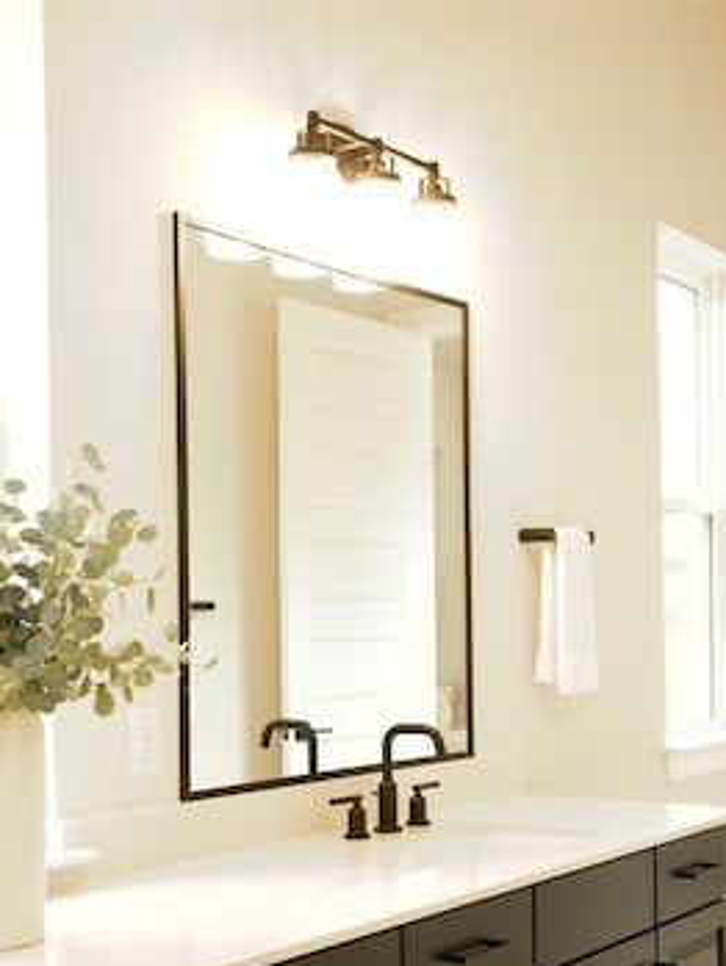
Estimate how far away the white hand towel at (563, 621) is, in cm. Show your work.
Edges: (567, 527), (567, 695)
Actual span ≈ 38.2 cm
Span in the image = 695 - 527 = 168 px
Focal length ≈ 1410 px
Depth = focal length × actual span / span in the image = 1410 × 38.2 / 168 = 320.6 cm
